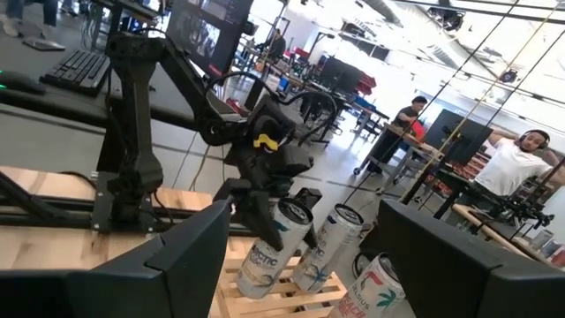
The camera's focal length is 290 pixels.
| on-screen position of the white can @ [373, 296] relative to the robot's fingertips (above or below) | below |
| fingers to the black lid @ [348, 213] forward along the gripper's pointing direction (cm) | 30.6 |
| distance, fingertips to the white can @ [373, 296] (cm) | 32.6 |
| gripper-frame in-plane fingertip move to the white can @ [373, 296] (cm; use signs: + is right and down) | (11.2, 24.0) |
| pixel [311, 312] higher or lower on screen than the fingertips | lower |
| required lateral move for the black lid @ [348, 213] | right |
